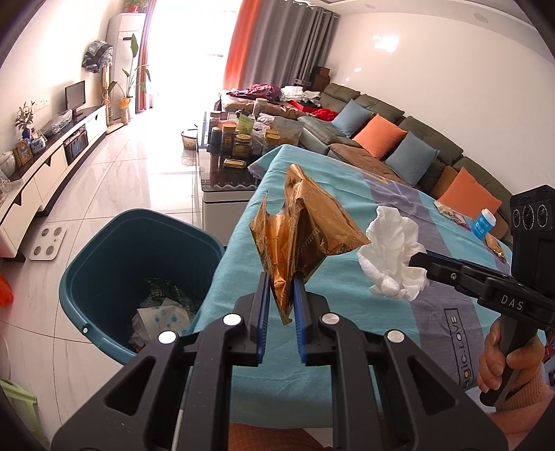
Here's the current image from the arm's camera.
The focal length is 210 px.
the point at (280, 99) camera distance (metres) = 2.6
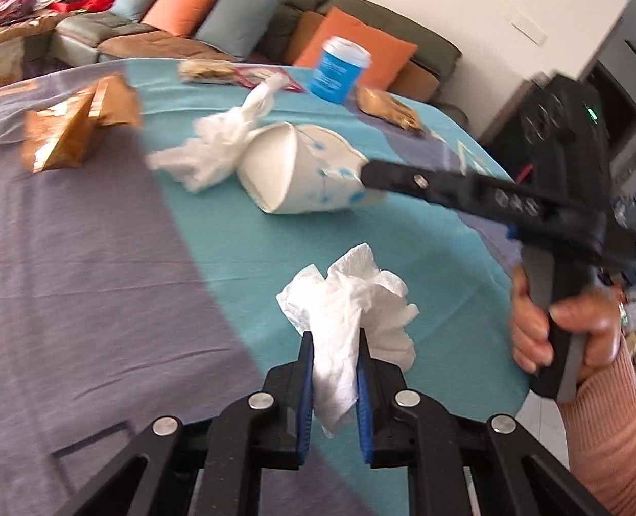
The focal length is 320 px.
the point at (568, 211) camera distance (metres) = 0.1
